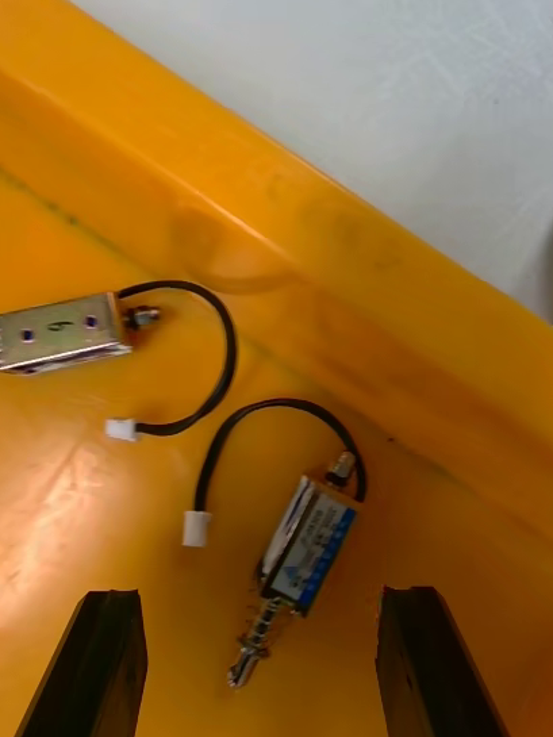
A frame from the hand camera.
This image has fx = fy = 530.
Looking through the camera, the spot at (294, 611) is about 13.4 cm away.
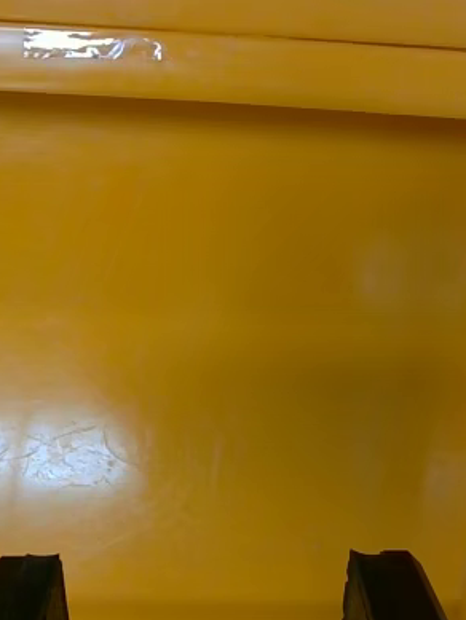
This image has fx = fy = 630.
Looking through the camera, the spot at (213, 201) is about 21.7 cm away.
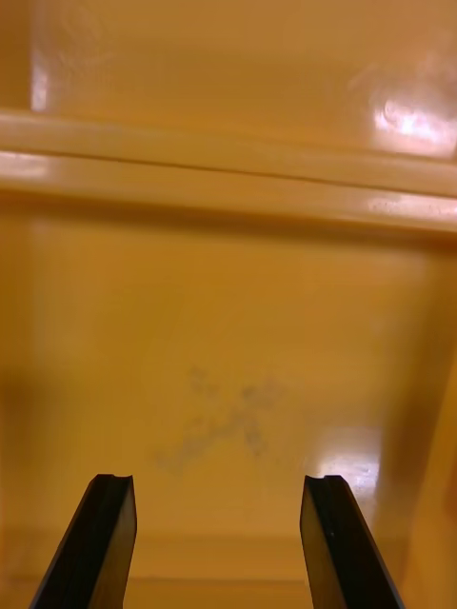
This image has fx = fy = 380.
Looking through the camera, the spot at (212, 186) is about 15.6 cm away.
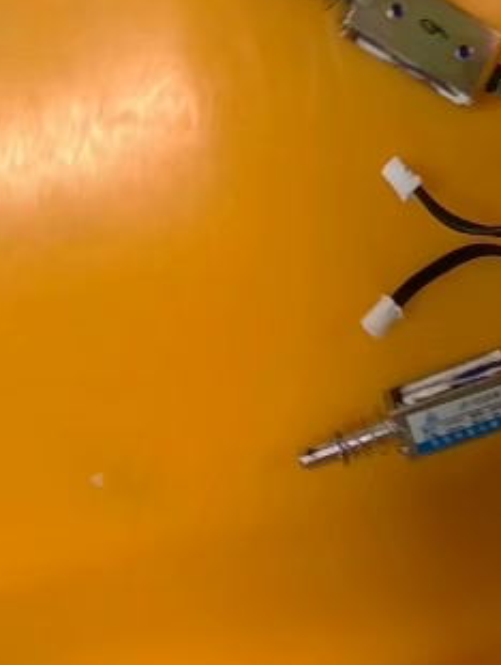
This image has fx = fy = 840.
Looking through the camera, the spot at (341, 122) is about 18.6 cm away.
